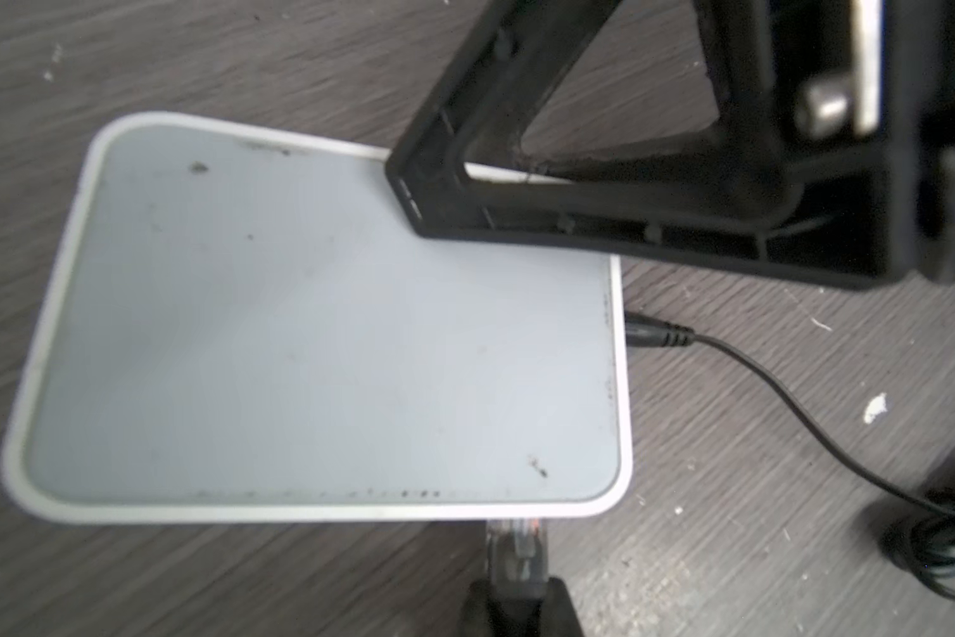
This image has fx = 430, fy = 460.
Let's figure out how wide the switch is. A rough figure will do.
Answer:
Roughly 0.08 meters.
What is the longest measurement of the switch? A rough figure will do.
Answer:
Roughly 0.11 meters at its longest.
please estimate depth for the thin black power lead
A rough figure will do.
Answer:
About 0.12 meters.
